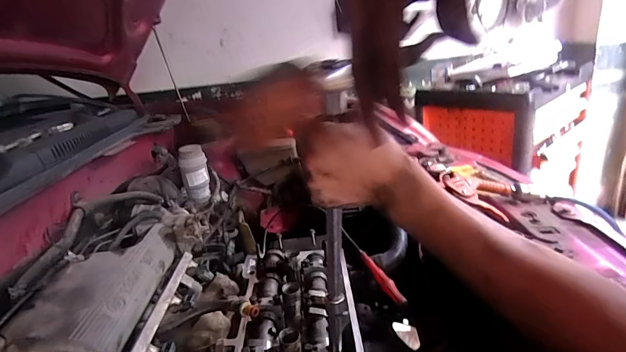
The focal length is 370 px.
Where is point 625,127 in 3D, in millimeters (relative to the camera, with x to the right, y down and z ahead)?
(1551, -239, 1845)

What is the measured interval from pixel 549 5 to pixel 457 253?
1960 millimetres

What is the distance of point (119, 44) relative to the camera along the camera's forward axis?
87.2 centimetres

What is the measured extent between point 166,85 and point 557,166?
1955 mm

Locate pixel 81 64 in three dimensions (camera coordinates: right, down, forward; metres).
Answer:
(-0.492, -0.237, 0.789)

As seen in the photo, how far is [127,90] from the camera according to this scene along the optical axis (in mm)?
1058

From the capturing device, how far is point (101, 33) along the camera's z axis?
793 millimetres

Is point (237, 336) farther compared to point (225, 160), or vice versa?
point (225, 160)

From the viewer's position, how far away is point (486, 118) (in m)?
1.34

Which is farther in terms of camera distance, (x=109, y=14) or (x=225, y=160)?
(x=225, y=160)

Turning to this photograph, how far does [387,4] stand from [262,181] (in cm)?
76.4

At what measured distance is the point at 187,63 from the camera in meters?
1.83

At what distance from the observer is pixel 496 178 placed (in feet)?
2.38

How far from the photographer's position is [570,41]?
177.9 centimetres

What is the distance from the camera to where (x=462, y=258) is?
0.991 feet

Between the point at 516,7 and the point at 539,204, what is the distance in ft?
5.46

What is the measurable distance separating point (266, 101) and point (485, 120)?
2.604ft

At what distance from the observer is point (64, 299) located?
44.6cm

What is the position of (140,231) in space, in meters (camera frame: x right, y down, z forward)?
(-0.289, 0.094, 0.624)

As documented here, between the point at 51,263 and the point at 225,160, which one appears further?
the point at 225,160

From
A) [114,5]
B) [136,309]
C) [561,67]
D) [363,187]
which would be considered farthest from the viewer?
[561,67]

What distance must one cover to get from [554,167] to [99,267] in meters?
1.84

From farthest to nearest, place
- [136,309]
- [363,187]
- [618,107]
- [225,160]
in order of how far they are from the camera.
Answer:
[618,107] > [225,160] > [136,309] > [363,187]
